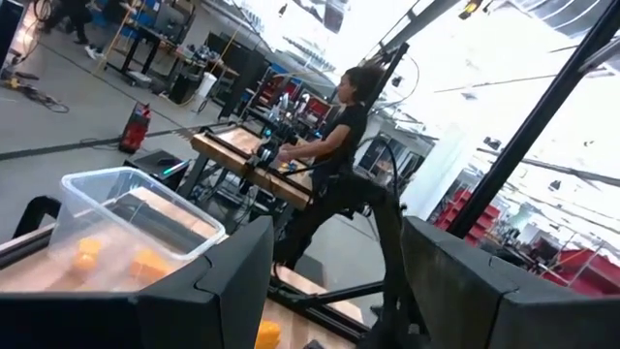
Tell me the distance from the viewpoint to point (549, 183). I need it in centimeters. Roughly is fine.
442
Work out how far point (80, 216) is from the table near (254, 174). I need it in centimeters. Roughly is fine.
131
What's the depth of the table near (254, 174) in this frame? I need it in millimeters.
1809
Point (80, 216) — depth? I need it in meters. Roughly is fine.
0.50
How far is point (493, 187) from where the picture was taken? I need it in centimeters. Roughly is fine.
71
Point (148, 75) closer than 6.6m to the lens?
Yes
